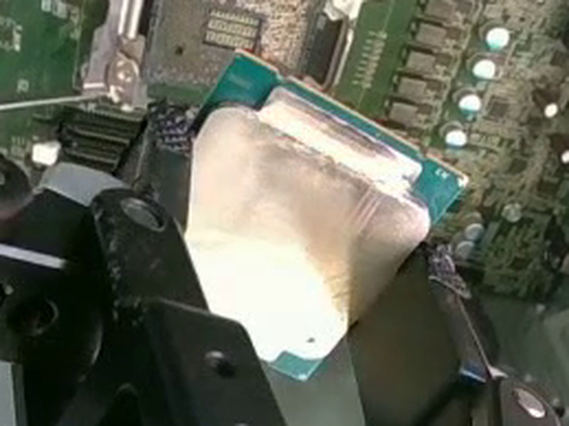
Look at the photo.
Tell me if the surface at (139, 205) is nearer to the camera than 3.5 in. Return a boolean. False
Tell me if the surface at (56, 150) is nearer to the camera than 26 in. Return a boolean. True
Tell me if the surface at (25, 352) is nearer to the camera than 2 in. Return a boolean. False
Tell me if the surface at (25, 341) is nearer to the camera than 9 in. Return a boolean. True
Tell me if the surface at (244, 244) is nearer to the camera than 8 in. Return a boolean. True
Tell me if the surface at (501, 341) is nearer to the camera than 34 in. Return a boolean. True
